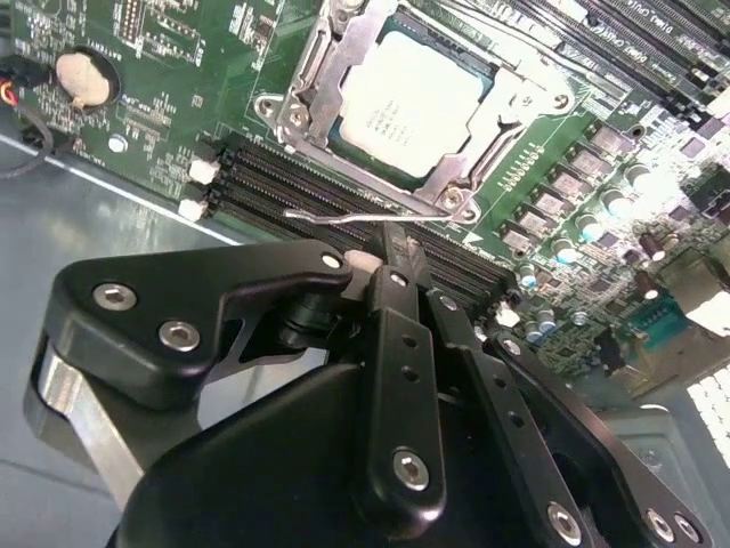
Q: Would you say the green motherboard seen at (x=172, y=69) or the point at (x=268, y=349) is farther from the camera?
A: green motherboard seen at (x=172, y=69)
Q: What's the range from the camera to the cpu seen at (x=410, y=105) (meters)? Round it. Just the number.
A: 0.16
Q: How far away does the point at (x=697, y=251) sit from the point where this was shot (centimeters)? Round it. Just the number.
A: 19
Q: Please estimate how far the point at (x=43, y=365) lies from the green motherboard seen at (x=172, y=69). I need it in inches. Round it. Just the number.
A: 5
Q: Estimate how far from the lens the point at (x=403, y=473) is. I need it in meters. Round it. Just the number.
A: 0.06
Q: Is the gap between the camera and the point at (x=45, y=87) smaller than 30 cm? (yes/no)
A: yes
